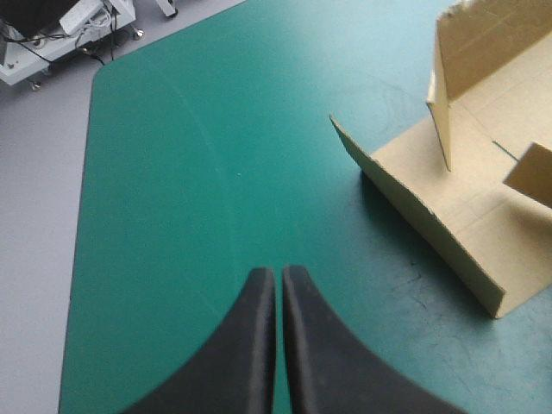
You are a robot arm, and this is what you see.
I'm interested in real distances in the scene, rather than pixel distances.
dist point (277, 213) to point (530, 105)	25cm
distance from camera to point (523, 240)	34cm
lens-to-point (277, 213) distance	43cm
